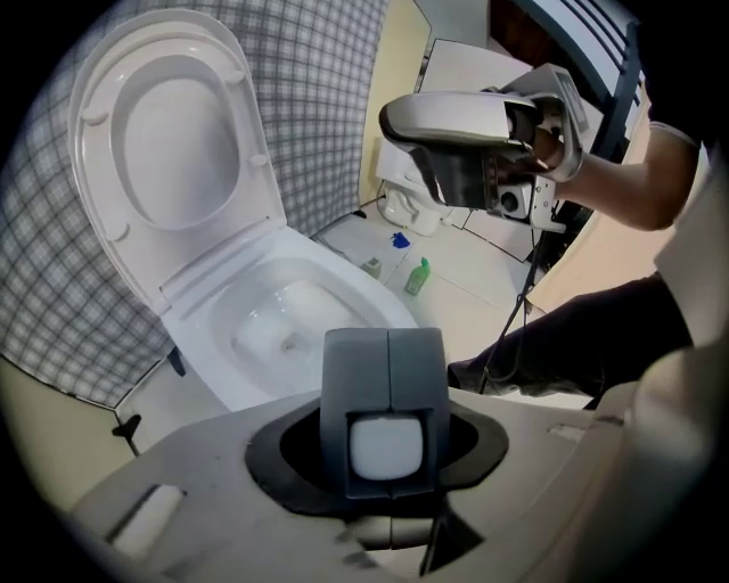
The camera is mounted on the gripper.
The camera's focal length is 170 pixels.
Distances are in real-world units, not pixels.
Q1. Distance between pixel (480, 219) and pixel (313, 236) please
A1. 1572 mm

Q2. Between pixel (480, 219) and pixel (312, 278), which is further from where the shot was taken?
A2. pixel (480, 219)

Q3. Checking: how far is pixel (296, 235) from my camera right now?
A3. 413 mm

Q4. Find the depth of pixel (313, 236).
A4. 1055 mm

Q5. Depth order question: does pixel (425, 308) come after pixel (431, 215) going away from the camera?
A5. no

